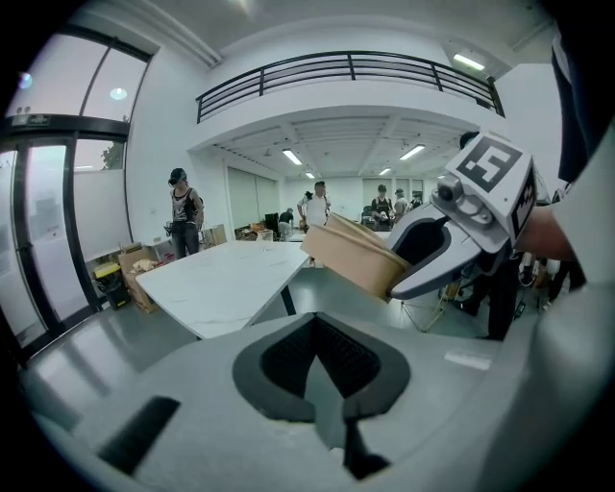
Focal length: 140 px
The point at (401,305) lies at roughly 1.26 m from the camera.
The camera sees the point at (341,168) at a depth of 5.02 m.
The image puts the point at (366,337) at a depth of 0.07 m.
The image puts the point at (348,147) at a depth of 3.57 m.
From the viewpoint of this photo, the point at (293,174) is 5.34 m away.
